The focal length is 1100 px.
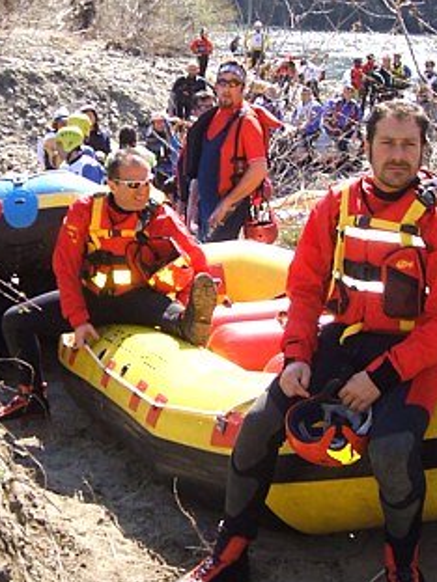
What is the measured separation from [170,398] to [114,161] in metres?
1.19

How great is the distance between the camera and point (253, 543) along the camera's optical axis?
4.04m

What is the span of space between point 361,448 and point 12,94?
15.5m

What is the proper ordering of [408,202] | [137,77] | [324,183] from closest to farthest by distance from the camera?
[408,202]
[324,183]
[137,77]

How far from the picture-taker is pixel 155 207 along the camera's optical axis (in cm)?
509

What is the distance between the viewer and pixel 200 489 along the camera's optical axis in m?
4.23

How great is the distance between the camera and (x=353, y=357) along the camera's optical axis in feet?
12.1

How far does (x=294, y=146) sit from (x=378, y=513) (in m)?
8.41

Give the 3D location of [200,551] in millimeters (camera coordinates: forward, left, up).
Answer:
(3980, 63, -929)

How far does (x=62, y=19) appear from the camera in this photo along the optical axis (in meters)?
28.0

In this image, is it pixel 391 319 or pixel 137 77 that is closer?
pixel 391 319

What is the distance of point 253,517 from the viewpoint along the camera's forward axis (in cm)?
368

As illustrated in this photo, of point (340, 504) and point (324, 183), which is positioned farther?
point (324, 183)

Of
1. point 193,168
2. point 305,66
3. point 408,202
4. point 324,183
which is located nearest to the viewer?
point 408,202

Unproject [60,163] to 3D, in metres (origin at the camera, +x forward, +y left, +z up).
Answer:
(8.88, 1.27, 1.03)

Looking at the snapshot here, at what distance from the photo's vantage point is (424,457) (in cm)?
370

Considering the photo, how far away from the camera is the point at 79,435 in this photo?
5.17 meters

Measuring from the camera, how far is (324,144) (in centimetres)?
1173

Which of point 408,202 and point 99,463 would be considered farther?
point 99,463

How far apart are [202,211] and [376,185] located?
3.51 meters

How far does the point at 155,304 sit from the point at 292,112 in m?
9.20

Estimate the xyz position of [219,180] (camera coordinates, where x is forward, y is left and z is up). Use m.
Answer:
(6.86, -0.01, 0.69)

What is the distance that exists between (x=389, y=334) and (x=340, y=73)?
2325 cm
